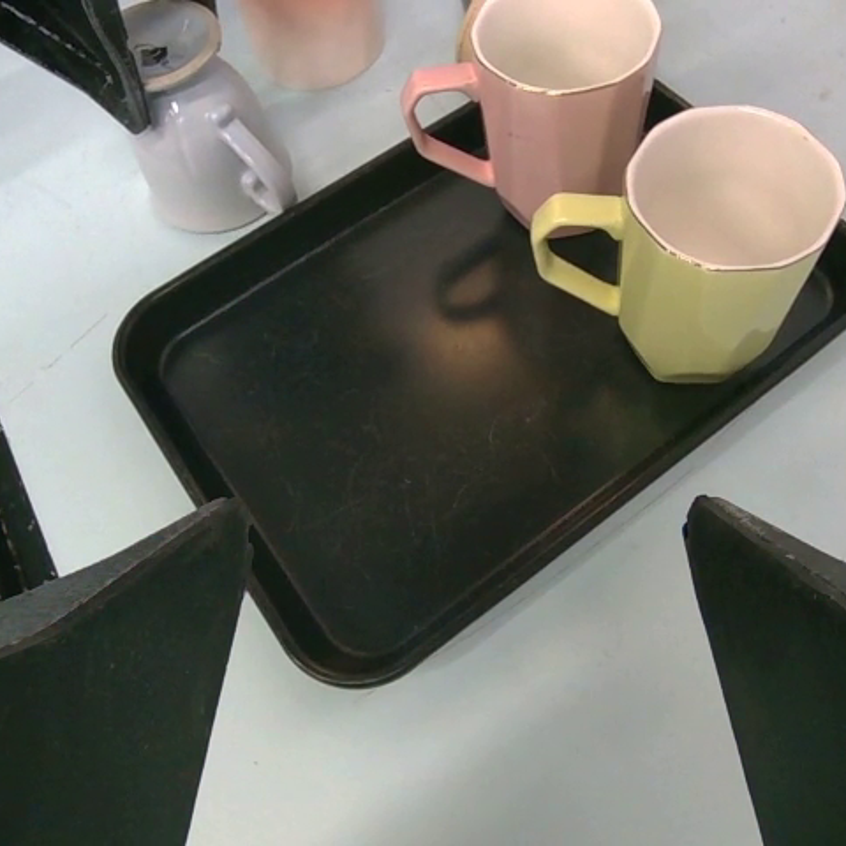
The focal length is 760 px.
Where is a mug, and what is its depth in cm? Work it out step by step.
Position in the image: (719, 221)
Opposite edges: (618, 318), (793, 120)
Size in pixels = √((793 − 618)² + (318 − 120)²) = 264 px
Actual size ≈ 10.4 cm
Distance = focal length × actual size / size in pixels = 760 × 10.4 / 264 = 29.9 cm
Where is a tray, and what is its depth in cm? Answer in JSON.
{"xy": [378, 386], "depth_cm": 39.0}
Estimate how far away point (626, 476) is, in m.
0.36
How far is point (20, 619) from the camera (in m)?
0.09
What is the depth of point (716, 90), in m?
0.47
